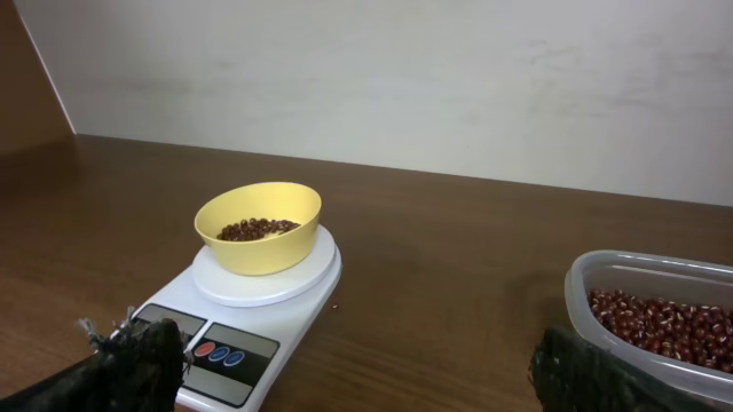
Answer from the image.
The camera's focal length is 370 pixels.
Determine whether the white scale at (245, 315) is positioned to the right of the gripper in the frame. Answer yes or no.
no

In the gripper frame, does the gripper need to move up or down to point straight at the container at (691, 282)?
down

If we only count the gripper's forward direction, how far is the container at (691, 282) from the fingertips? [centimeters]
16.0 cm

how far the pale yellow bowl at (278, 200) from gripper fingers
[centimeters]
32.8 cm

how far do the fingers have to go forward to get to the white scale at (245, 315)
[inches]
7.0 in

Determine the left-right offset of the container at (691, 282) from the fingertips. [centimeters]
24.7 cm to the right

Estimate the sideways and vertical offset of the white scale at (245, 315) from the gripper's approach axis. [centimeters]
10.3 cm to the left; 14.8 cm down

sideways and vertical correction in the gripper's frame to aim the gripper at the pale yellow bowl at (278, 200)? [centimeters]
9.4 cm to the left; 9.3 cm down

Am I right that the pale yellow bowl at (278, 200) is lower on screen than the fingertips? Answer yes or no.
no

